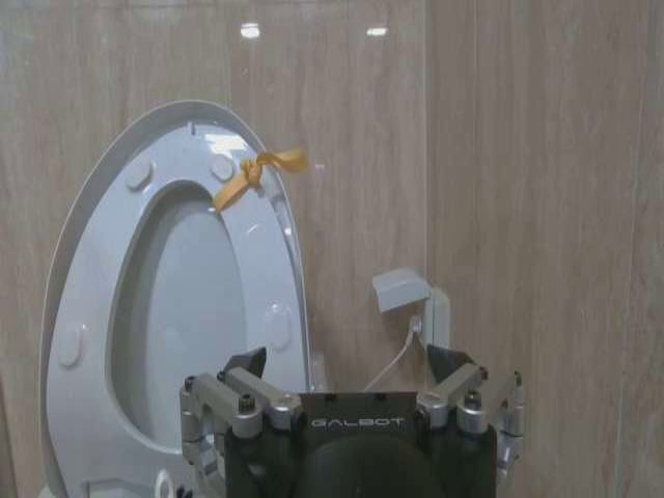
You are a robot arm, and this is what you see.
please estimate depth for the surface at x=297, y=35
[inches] 29 in
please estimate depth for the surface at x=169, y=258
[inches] 20 in
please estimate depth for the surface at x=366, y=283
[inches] 30 in
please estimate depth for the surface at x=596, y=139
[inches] 12 in
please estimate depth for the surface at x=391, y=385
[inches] 29 in
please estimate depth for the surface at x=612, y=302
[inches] 11 in
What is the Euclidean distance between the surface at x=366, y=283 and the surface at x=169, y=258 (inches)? 16 in
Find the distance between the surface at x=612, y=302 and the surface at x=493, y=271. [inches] 7 in
